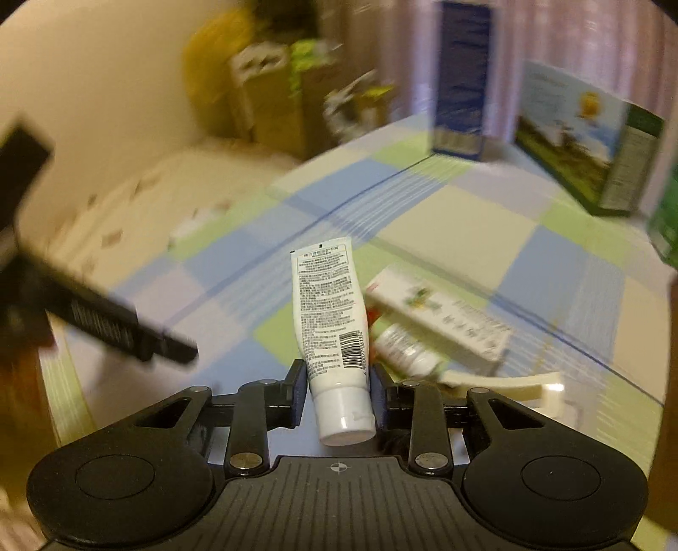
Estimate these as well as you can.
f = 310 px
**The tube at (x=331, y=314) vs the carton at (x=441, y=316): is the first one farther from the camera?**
No

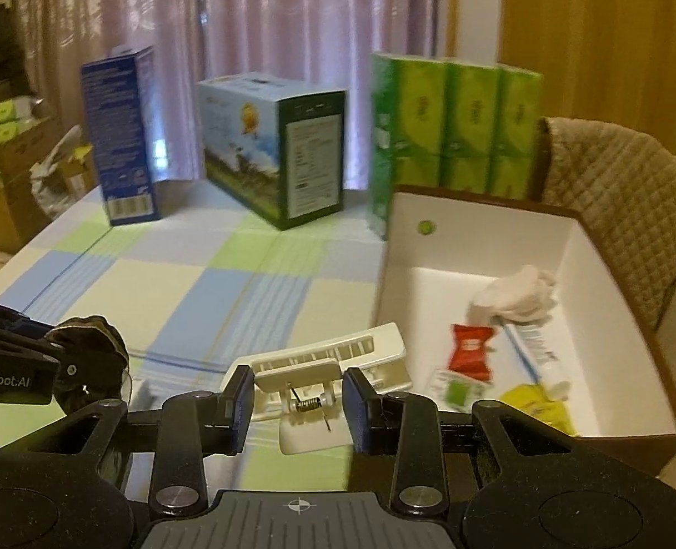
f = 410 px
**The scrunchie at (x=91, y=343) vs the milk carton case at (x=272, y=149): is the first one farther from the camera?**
No

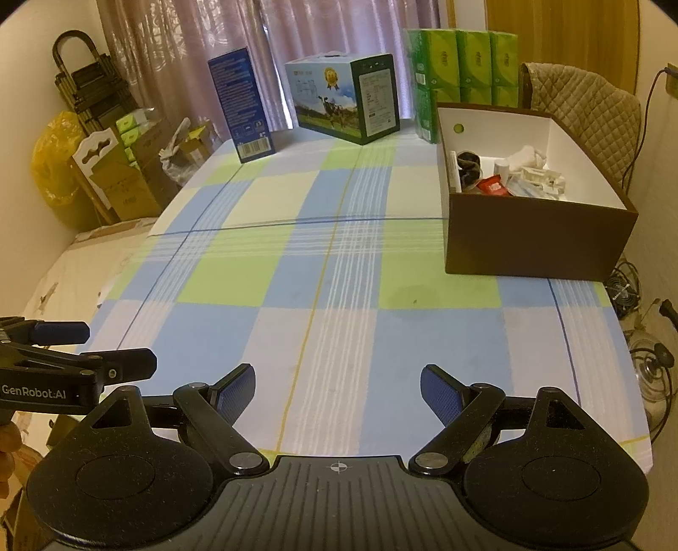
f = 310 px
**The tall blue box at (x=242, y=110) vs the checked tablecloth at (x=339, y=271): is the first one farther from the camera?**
Yes

